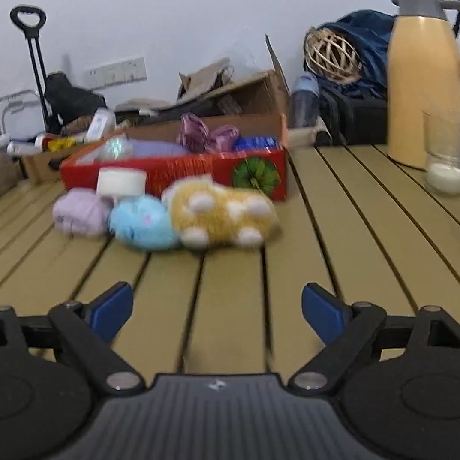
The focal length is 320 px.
Not the length, the width: how wide is the yellow plush (metres)? Leave out the unit.
0.057
What depth does the camera see the red box at (metres)? Leave out the unit.
0.380
Which is nearest the camera out of the wicker ball and the yellow plush?
yellow plush
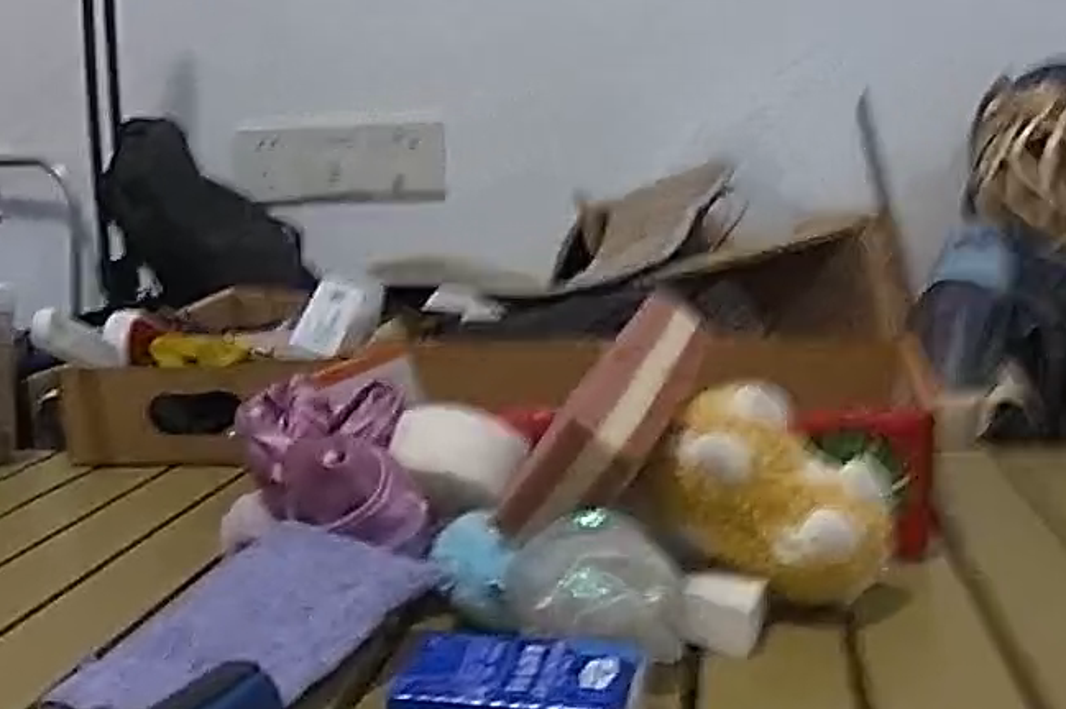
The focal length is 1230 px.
Not the length, the width: how wide is the yellow plush toy (metres)? Leave out the unit.
0.057
What depth does the camera see the yellow plush toy at (metres)? Leave out the unit.
0.452
